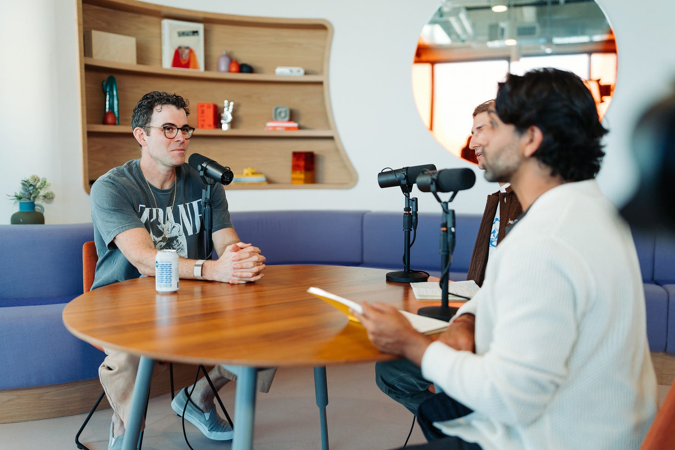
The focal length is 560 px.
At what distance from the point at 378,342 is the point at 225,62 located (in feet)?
11.5

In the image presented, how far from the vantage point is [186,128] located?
233 cm

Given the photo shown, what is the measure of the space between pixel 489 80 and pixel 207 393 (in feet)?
9.86

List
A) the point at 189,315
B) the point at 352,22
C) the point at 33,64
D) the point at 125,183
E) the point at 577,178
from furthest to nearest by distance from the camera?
the point at 352,22
the point at 33,64
the point at 125,183
the point at 189,315
the point at 577,178

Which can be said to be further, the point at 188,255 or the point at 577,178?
the point at 188,255

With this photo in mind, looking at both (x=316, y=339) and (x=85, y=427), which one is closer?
(x=316, y=339)

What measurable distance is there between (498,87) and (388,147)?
10.4 ft

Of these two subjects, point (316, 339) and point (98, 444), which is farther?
point (98, 444)

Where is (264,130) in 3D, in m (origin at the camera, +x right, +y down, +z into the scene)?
(-0.56, -0.72, 4.27)

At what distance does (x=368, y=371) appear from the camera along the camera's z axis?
3135mm

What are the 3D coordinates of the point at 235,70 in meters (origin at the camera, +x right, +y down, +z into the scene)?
(-0.77, -1.17, 4.19)

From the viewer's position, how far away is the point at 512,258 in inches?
36.1

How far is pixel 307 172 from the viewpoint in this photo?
436 centimetres

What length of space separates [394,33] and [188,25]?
1525 mm

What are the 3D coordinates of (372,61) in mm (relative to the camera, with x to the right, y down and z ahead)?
(262, -1243, 4215)

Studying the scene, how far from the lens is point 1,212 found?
3.28 metres

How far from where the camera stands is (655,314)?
292 cm

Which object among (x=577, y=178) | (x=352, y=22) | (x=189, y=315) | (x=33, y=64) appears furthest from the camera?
(x=352, y=22)

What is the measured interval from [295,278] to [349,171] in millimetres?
2554

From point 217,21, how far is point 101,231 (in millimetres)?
2656

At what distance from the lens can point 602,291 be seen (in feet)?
2.90

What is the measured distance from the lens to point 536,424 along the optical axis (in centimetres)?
93

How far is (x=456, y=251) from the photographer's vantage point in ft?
11.8
